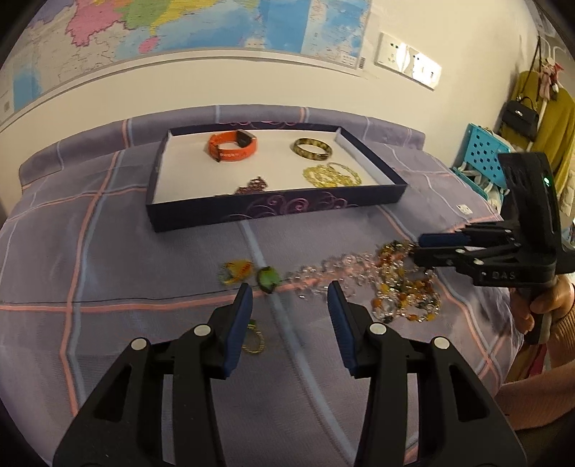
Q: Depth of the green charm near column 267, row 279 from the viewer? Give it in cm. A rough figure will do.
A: 16cm
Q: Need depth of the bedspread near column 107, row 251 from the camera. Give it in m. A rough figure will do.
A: 0.15m
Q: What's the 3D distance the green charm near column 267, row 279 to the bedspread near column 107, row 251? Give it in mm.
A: 146mm
